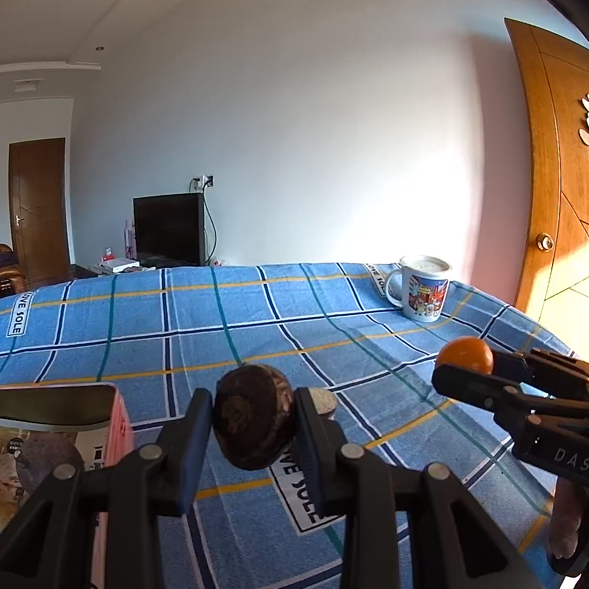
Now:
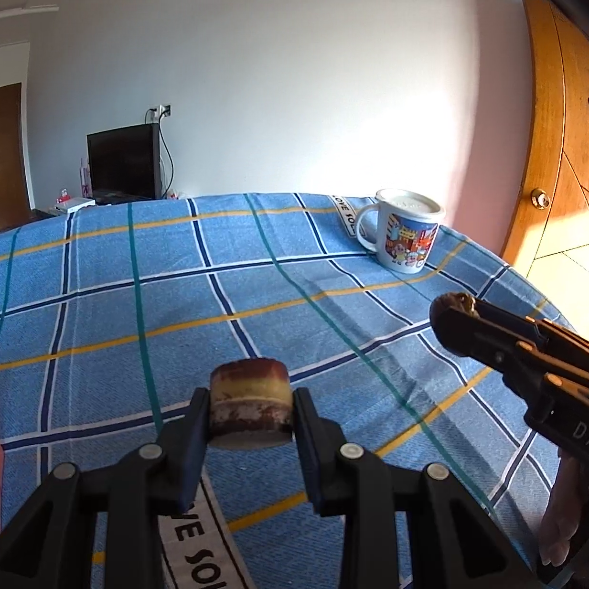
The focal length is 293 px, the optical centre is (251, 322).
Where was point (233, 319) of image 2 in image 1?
[303, 352]
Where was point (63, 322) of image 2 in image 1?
[170, 350]
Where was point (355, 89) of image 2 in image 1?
[378, 161]
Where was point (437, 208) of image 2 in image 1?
[447, 267]
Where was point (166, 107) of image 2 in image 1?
[209, 177]
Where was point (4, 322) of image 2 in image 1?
[111, 347]
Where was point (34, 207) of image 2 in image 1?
[74, 262]
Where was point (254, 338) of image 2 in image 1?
[319, 364]
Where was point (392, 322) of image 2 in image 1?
[415, 354]
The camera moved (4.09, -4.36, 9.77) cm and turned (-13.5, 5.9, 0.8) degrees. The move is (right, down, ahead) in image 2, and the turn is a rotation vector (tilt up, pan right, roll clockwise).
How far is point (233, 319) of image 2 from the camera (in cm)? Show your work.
Same point in image 1: (303, 352)
Lens distortion: small
Corrected for the turn = (303, 352) rotated by (13.5, -5.9, -0.8) degrees = (272, 282)
Parallax in x = 272 - 233 = 39 px
Pixels from centre = 272 - 251 = 21 px
Depth = (focal length * move right - pixels from centre * move ahead) / parallax = (293 * 4.09 - 21 * 9.77) / 39 = (1198.37 - 205.17) / 39 = 993.2 / 39 = 25.5 cm
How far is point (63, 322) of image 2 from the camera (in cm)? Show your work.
Same point in image 1: (170, 350)
Lens distortion: too large to triangulate
Depth: about 22.8 cm
